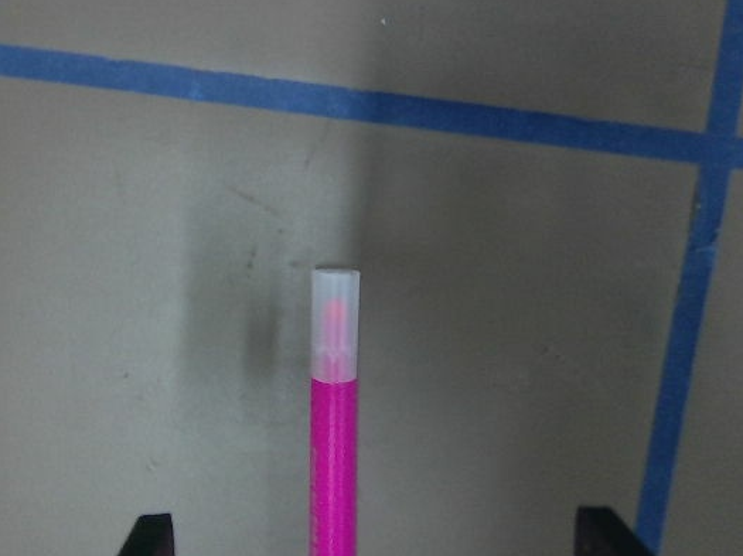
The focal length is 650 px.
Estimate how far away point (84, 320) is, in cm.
20.7
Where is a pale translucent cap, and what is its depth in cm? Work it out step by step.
Location: (336, 286)
Endpoints: (335, 269), (335, 382)
Size in pixels = 382 − 269 = 113 px
Actual size ≈ 3.5 cm
Depth = focal length × actual size ÷ size in pixels = 650 × 3.5 ÷ 113 = 20.1 cm
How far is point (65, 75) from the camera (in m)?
0.196
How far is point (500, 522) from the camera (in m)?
0.214
